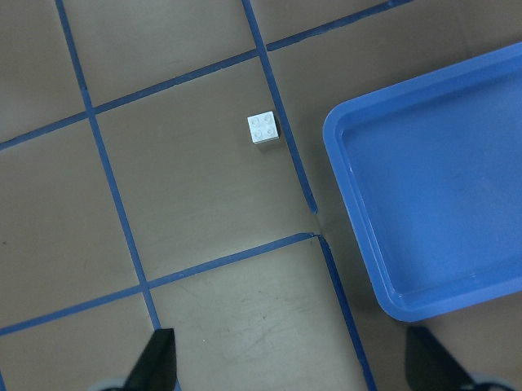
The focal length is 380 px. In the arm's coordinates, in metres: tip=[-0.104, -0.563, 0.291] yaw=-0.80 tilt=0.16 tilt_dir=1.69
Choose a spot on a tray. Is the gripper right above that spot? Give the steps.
Tray: at (425, 150)
Going straight down, the gripper lands at: (304, 241)
Offset right in the image ≈ 0.139 m
Offset up in the image ≈ 0.106 m
Image right, in the arm's axes = (cos(yaw), sin(yaw)) = (cos(-0.80), sin(-0.80)) = (0.697, -0.717)
Image up, in the arm's axes = (-sin(yaw), cos(yaw)) = (0.717, 0.697)
Move = offset right × image right + offset up × image up = 0.139 × (0.697, -0.717) + 0.106 × (0.717, 0.697) = (0.173, -0.026) m
Target = tip + move = (-0.104, -0.563) + (0.173, -0.026) = (0.069, -0.589) m
Distance to move = √(0.173² + (-0.026)²) = 0.175 m
Lined up (within 0.02 m)? 0.175 ≥ 0.02, so no
